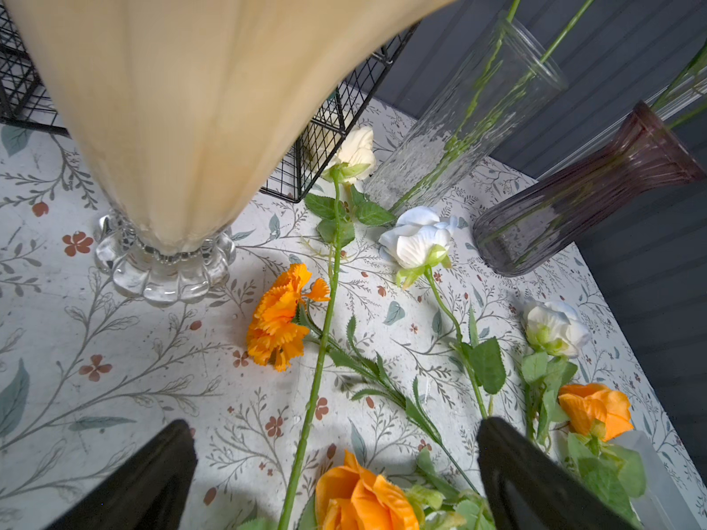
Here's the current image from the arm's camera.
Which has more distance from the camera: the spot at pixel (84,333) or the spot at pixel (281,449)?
spot at pixel (281,449)

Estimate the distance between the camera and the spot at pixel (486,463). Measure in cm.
9.5

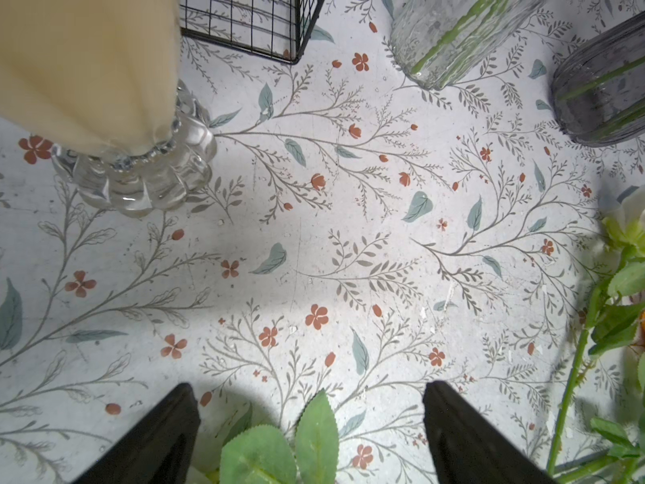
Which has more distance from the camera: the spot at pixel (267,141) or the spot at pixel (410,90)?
spot at pixel (410,90)

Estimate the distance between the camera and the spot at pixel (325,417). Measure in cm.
18.4

